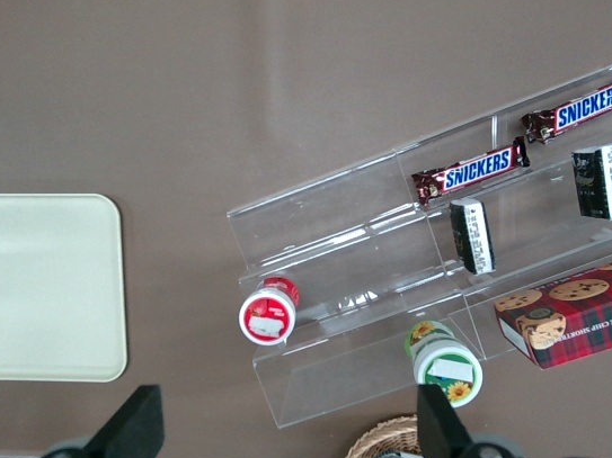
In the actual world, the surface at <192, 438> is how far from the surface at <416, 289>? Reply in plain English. Close to 37.4 cm.
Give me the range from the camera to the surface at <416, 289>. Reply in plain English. It's 57.6 cm away.
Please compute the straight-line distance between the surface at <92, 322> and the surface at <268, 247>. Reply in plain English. Around 26.2 cm.
